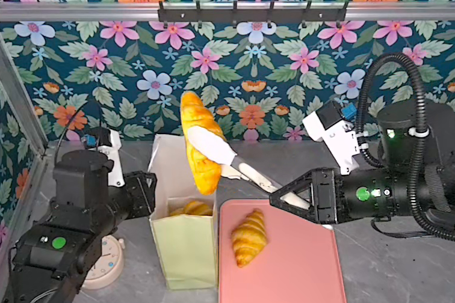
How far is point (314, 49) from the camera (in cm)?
104.8
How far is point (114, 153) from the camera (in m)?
0.662
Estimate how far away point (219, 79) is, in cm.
111.3
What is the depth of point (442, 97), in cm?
115.3
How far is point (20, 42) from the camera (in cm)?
103.5
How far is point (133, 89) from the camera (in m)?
1.130
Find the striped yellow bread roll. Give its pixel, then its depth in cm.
(194, 207), 94.9 cm
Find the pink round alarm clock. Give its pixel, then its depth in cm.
(105, 273), 95.1 cm
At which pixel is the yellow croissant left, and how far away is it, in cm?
(249, 235), 98.5 cm
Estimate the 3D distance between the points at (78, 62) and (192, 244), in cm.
55.9
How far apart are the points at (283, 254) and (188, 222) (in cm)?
31.9
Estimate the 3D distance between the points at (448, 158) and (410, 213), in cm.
6.5
